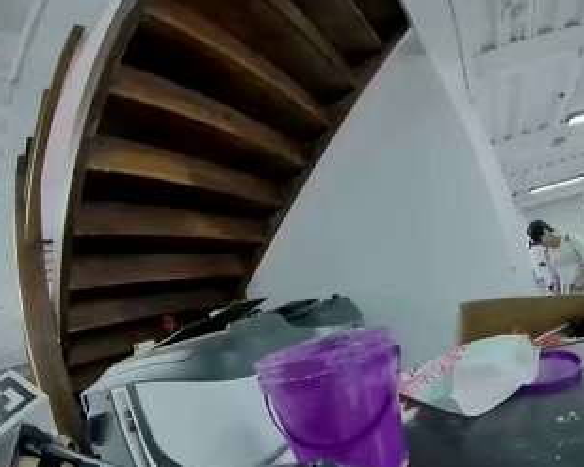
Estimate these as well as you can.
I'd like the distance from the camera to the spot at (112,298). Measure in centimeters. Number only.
145.6
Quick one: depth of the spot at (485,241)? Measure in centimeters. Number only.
131.4
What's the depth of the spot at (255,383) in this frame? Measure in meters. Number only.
0.554
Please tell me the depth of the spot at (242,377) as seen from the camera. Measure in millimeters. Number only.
543
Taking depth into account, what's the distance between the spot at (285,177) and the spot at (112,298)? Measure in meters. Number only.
1.277
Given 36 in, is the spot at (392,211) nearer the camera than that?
No
